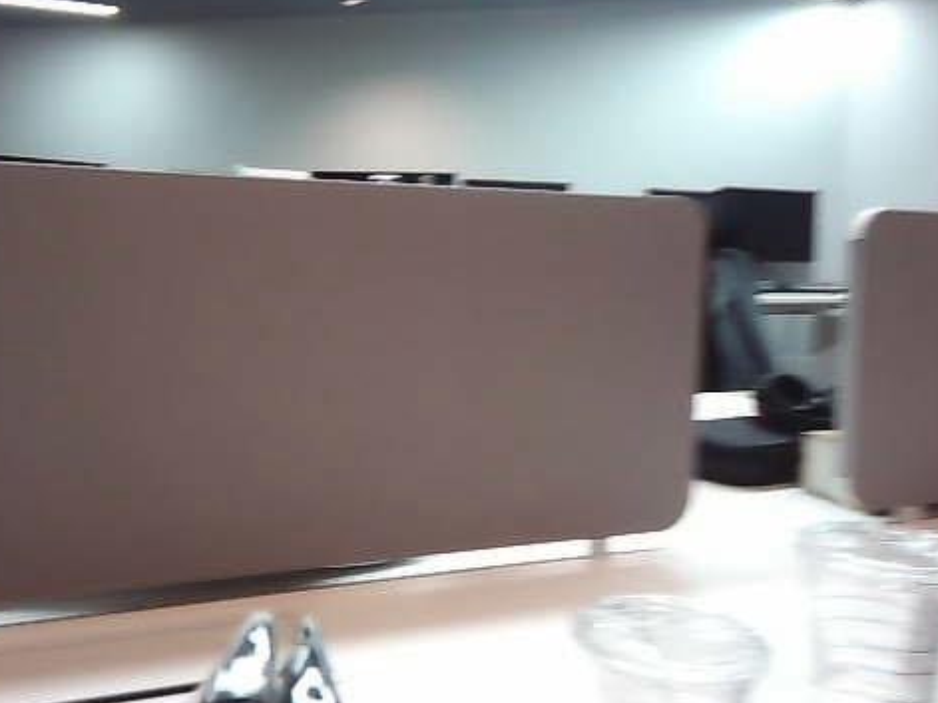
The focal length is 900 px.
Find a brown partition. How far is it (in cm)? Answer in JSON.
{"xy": [198, 375], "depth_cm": 70.9}
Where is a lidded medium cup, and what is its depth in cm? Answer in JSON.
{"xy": [877, 632], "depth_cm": 52.8}
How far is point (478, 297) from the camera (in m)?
0.799
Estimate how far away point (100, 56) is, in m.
5.289
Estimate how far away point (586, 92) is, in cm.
518.8
